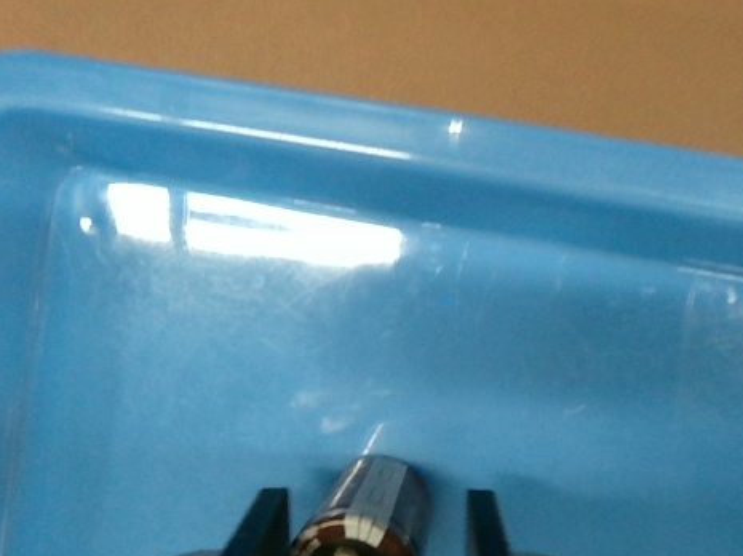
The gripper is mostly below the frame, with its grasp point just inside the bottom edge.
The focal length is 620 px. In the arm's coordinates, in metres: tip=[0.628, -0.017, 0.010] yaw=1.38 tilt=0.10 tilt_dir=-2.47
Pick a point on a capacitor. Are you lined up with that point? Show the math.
Capacitor: at (363, 555)
Where the gripper would land: (375, 546)
Gap right in the image ≈ 0.004 m
Gap up in the image ≈ 0.013 m
Image right, in the arm's axes = (cos(yaw), sin(yaw)) = (cos(1.38), sin(1.38)) = (0.190, 0.982)
Image up, in the arm's axes = (-sin(yaw), cos(yaw)) = (-0.982, 0.190)
Move = gap right · image right + gap up · image up = 0.004 · (0.190, 0.982) + 0.013 · (-0.982, 0.190) = (-0.012, 0.006) m
Goal = tip + move = (0.628, -0.017) + (-0.012, 0.006) = (0.616, -0.011) m
Distance to move = √((-0.012)² + 0.006²) = 0.013 m
Lined up (within 0.02 m)? 0.013 < 0.02, so yes
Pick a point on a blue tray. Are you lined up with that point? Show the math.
Blue tray: at (537, 323)
Where the gripper would land: (375, 546)
Gap right in the image ≈ 0.045 m
Gap up in the image ≈ 0.059 m
Image right, in the arm's axes = (cos(yaw), sin(yaw)) = (cos(1.38), sin(1.38)) = (0.190, 0.982)
Image up, in the arm's axes = (-sin(yaw), cos(yaw)) = (-0.982, 0.190)
Move = gap right · image right + gap up · image up = 0.045 · (0.190, 0.982) + 0.059 · (-0.982, 0.190) = (-0.049, 0.055) m
Goal = tip + move = (0.628, -0.017) + (-0.049, 0.055) = (0.579, 0.038) m
Distance to move = √((-0.049)² + 0.055²) = 0.074 m
Lined up (within 0.02 m)? 0.074 ≥ 0.02, so no
